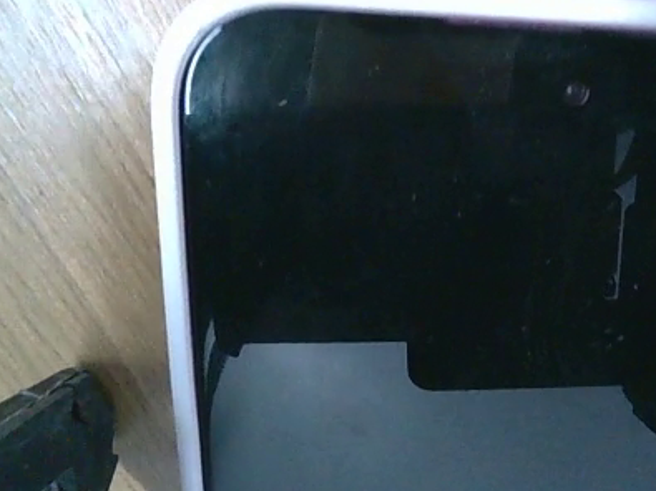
the white case @ (495, 327) up/down from approach axis (gripper frame): up: 1.8 cm
range to the white case @ (495, 327): 8.2 cm
